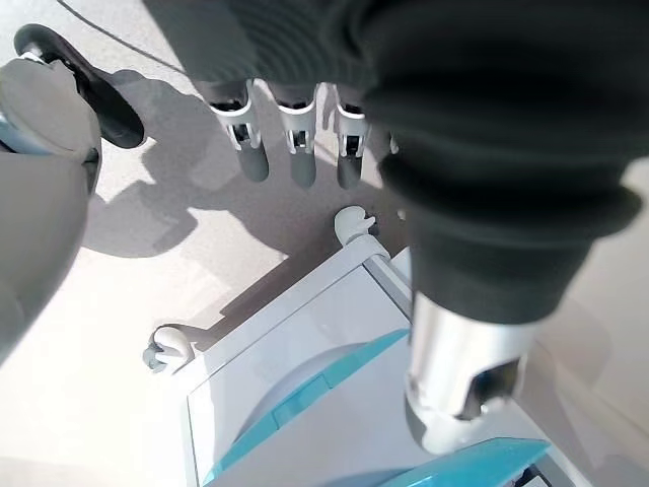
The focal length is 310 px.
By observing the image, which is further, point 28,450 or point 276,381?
point 28,450

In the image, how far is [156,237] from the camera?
730 millimetres

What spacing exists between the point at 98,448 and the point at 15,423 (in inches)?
9.49

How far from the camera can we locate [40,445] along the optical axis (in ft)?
3.07

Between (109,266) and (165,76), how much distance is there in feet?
1.39

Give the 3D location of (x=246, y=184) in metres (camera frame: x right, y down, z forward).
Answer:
(-0.163, -0.194, 0.726)

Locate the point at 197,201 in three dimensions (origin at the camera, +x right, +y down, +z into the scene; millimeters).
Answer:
(-271, -152, 715)

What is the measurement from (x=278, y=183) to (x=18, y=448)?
1069mm

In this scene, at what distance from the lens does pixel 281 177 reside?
74.1cm

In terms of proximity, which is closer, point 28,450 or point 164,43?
point 164,43

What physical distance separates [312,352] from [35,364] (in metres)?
0.72

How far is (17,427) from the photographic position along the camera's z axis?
2.896ft

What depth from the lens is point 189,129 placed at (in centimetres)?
64.0

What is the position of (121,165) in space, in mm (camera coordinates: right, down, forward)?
(-389, -203, 635)

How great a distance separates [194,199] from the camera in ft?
2.33

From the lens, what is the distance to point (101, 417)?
0.95 meters

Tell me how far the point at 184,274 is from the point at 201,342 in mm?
229

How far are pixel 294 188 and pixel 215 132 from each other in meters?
0.20

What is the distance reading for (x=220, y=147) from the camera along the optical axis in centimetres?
67.5

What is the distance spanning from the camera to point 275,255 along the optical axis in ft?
2.74

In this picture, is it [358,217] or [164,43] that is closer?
[164,43]
